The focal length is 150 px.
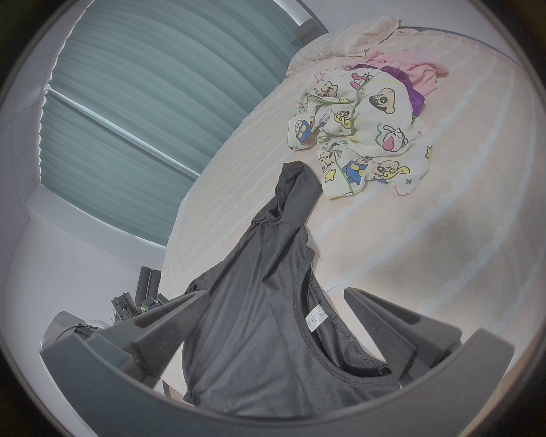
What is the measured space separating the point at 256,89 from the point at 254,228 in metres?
1.405

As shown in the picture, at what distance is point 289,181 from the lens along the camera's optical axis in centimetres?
27.8

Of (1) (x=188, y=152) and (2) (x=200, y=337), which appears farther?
(1) (x=188, y=152)

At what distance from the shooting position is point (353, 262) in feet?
0.541

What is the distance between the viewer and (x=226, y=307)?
0.921 ft

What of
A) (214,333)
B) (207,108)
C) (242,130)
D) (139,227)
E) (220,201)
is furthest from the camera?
(139,227)

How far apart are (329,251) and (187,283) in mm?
537

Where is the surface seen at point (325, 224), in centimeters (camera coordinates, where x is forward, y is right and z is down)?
(21.4, 7.9, 0.7)

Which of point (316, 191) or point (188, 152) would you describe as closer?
point (316, 191)

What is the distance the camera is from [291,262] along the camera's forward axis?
214 mm

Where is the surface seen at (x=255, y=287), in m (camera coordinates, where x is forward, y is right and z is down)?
(0.250, -0.031, 0.123)

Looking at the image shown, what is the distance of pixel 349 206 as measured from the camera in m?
0.196

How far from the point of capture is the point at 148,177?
134.5cm

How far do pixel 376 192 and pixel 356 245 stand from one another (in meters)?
0.079

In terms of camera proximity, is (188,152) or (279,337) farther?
(188,152)

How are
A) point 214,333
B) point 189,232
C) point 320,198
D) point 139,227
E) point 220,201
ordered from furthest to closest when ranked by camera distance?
point 139,227 > point 189,232 > point 220,201 > point 214,333 > point 320,198

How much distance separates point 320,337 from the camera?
14.4cm

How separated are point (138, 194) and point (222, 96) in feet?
5.000

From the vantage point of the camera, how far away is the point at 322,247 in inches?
7.96

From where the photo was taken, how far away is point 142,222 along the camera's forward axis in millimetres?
1742

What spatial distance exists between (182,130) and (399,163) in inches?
64.29

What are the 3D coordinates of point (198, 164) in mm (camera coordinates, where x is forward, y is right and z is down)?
(1446, -804, -592)

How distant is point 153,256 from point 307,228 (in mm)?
2668
